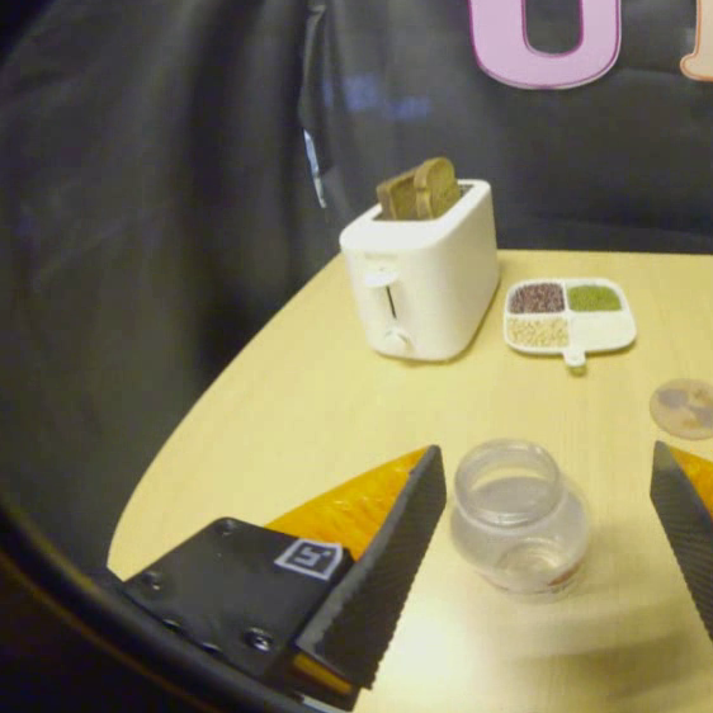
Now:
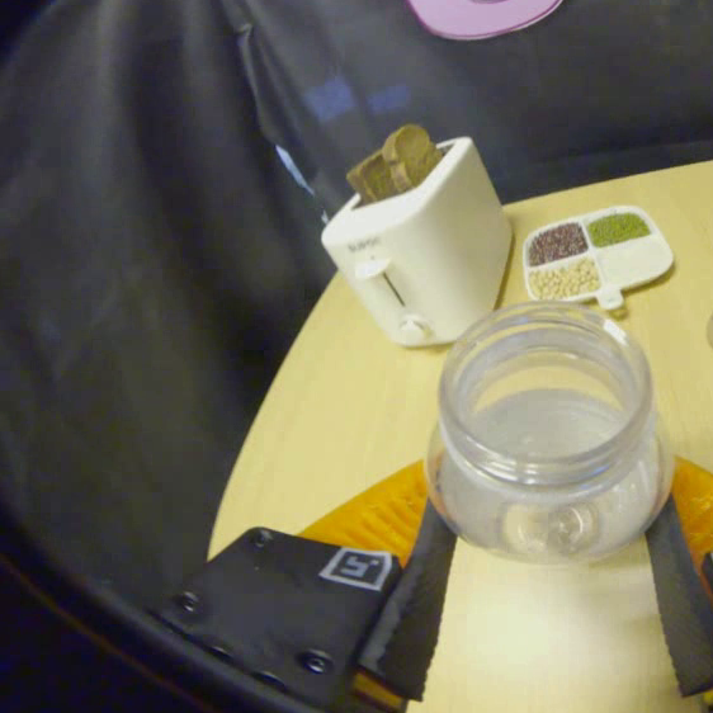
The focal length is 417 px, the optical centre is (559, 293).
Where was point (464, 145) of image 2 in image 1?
[484, 189]
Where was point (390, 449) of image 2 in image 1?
[345, 444]
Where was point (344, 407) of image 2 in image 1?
[307, 397]
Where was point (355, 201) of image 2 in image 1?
[375, 212]
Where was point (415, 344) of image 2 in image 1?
[392, 354]
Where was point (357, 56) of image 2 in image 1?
[410, 71]
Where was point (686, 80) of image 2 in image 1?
[693, 173]
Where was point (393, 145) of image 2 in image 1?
[425, 173]
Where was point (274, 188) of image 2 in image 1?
[290, 169]
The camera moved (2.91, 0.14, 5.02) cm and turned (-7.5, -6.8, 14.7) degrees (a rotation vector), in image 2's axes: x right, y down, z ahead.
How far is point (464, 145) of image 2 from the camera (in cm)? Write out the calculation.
In image 1: (484, 189)
Lens distortion: too large to triangulate
Estimated depth: about 41.4 cm
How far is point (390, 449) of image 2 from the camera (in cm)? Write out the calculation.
In image 1: (345, 444)
Lens distortion: too large to triangulate
Estimated depth: about 31.0 cm
